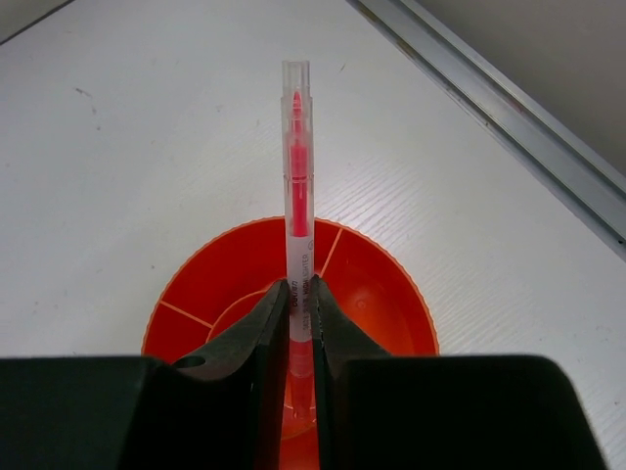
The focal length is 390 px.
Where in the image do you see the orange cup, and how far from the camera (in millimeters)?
(376,283), 208 millimeters

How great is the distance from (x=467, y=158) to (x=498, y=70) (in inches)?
4.17

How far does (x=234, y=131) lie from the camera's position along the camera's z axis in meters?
0.34

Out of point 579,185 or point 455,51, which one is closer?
point 579,185

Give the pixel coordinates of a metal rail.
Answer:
(509,107)

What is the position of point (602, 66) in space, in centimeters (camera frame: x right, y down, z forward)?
(21.5, -12.8, 28.7)

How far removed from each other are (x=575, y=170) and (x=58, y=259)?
43.5 centimetres

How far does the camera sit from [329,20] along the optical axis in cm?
36.7

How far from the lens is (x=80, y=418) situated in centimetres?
3.1

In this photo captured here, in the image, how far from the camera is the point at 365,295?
0.684 ft

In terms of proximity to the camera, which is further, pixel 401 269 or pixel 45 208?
pixel 45 208

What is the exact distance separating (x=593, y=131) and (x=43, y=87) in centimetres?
51.1

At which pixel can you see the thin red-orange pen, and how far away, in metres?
(295, 186), 0.126 metres

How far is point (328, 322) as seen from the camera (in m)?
0.10

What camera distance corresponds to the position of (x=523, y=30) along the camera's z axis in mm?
323

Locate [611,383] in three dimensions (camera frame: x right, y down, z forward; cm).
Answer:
(19.3, 9.5, 24.8)

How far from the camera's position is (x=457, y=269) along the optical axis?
0.28 m

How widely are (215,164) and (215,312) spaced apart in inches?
6.52

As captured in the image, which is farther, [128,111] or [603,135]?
[128,111]

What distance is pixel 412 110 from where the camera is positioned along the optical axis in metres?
0.33
